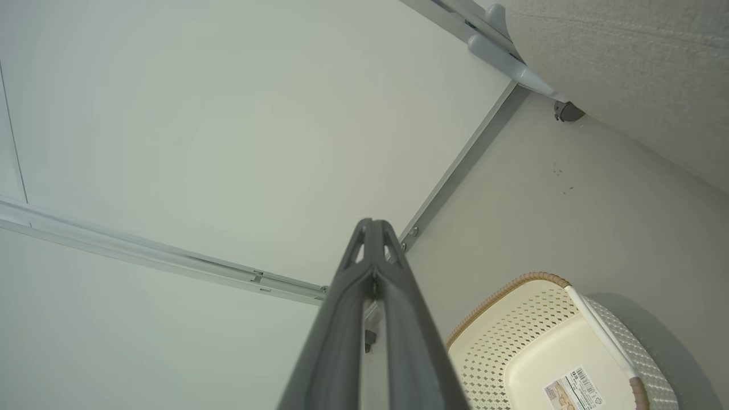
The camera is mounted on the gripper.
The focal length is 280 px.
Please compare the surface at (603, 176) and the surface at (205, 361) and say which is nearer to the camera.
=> The surface at (603, 176)
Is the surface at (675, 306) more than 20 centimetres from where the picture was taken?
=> Yes
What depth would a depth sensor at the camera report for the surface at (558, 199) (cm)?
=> 57.3 centimetres
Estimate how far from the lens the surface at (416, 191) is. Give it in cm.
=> 89.2 centimetres
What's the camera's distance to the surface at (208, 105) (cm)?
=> 71.4 centimetres
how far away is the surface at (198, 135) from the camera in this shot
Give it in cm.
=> 75.9 centimetres
